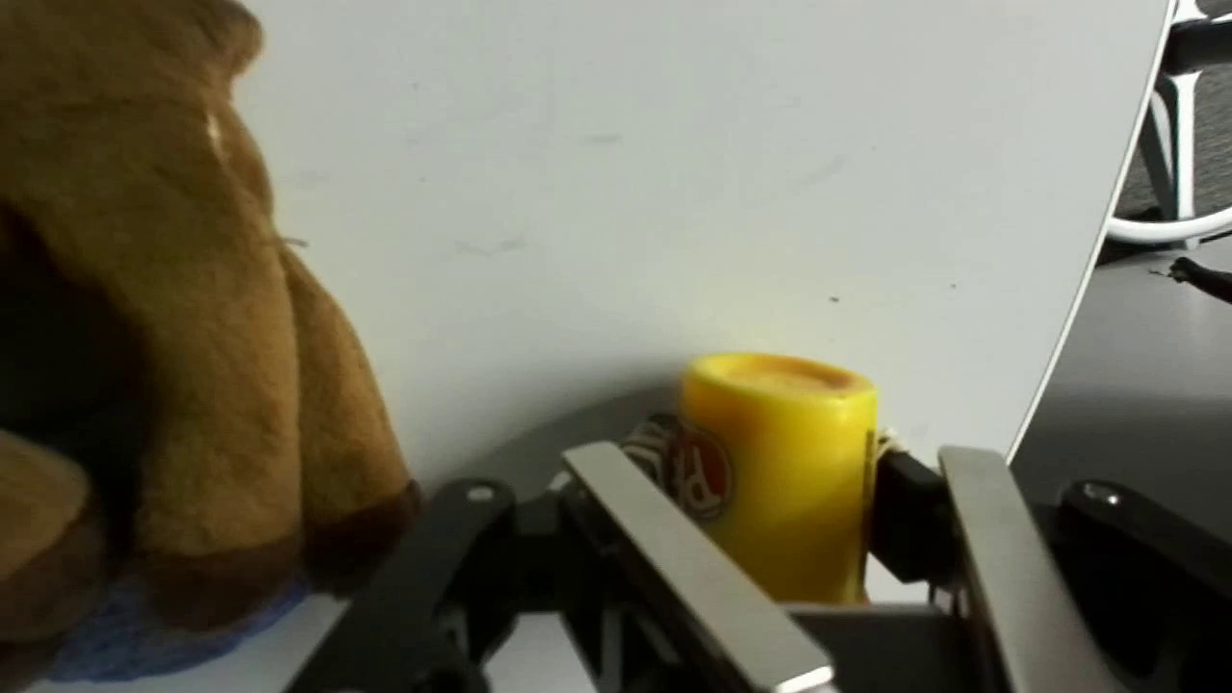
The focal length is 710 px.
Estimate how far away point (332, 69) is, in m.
0.14
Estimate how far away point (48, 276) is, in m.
0.12
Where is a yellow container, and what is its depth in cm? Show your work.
Location: (784, 481)
Edges: (668, 468), (871, 487)
Span in the image = sqrt((871 - 668)^2 + (487 - 468)^2) = 204 px
Real span: about 3.9 cm
Distance from the camera = focal length * real span / span in the image = 710 * 3.9 / 204 = 13.6 cm
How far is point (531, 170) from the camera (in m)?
0.15
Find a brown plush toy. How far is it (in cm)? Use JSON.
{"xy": [192, 290], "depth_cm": 11.4}
